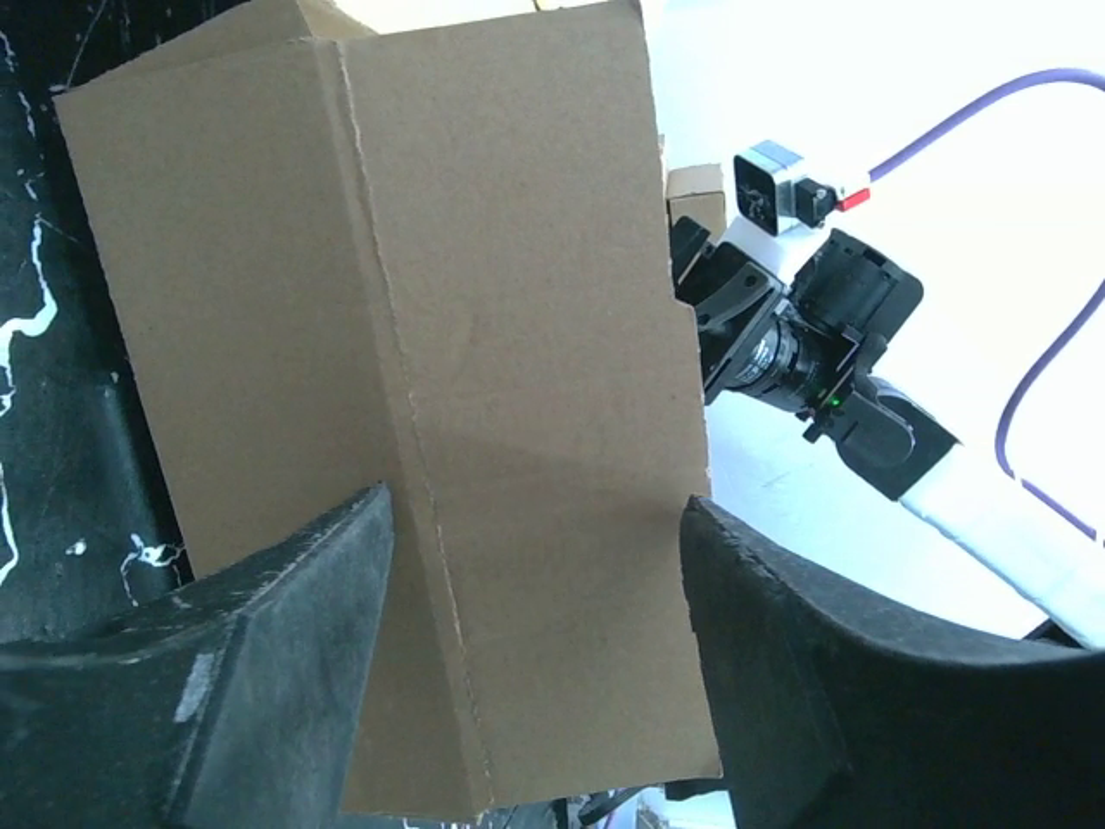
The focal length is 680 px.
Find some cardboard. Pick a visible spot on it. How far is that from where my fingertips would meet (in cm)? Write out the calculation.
Where the fingertips would meet: at (531, 505), depth ≈ 14.9 cm
Cardboard: at (385, 249), depth ≈ 13.3 cm
Ahead = object depth - fingertip depth = 13.3 - 14.9 = -1.6 cm
Right of the fingertips ≈ -2.9 cm
Down from the fingertips ≈ -5.2 cm
Total distance = sqrt(ahead^2 + right^2 + down^2) = sqrt((-1.6)^2 + (-2.9)^2 + (-5.2)^2) = 6.2 cm
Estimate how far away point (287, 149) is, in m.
0.129
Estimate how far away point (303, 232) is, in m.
0.133
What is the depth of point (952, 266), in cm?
77.2
